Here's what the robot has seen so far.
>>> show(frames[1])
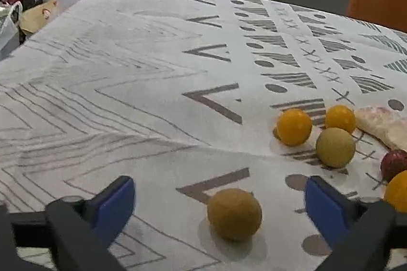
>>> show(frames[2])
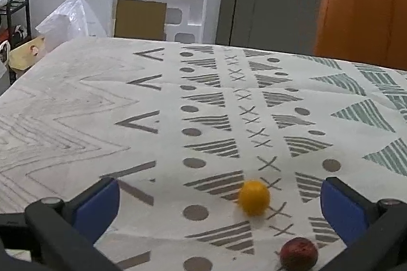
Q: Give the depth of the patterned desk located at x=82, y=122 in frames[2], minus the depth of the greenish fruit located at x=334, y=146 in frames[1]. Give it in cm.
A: 10.4
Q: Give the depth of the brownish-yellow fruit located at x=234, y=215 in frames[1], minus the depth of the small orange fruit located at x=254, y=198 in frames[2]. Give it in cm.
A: -9.5
